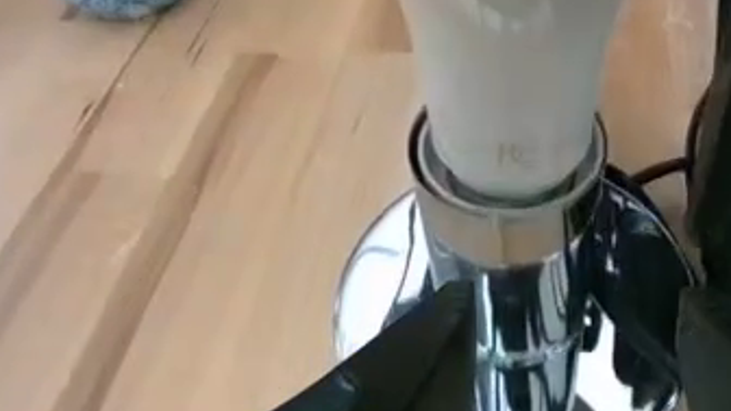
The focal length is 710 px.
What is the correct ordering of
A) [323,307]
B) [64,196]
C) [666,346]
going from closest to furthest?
1. [666,346]
2. [323,307]
3. [64,196]

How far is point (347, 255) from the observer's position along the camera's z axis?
0.239 metres

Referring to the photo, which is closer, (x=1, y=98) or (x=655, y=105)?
(x=655, y=105)

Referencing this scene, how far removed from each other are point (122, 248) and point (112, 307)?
0.077 ft

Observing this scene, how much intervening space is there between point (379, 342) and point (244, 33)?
257 millimetres

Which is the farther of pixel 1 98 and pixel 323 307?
pixel 1 98

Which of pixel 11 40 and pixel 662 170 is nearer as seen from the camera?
pixel 662 170

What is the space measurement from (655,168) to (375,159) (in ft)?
0.335

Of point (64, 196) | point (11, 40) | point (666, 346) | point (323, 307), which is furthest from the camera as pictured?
point (11, 40)

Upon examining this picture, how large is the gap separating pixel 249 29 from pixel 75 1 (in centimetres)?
7.0

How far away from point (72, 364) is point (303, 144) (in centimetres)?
10.6

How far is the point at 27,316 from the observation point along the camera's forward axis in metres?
0.238

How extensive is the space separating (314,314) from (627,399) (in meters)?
0.099

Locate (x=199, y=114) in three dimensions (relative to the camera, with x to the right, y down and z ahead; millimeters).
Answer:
(-63, -36, 291)

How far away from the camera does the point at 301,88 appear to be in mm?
295

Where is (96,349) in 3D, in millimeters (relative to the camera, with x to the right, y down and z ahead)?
(-78, 43, 227)

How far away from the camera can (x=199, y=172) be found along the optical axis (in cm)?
27.2

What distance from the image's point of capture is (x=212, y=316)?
230mm

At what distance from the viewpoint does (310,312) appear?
22.7 cm

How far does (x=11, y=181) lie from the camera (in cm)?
27.8

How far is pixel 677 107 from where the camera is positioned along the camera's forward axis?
0.252 meters

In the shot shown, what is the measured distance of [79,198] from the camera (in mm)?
269

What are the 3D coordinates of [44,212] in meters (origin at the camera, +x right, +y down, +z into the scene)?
(-0.109, 0.002, 0.267)
